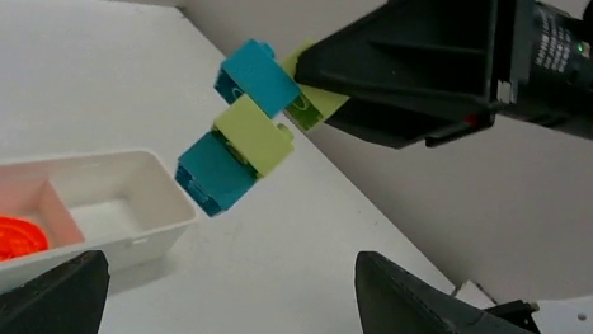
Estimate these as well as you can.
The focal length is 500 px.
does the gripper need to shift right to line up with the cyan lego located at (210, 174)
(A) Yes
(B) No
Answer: B
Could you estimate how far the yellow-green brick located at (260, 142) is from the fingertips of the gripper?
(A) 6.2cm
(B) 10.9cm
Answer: A
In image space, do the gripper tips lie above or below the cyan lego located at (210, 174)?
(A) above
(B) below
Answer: B
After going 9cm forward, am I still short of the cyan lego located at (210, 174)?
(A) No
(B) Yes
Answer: A
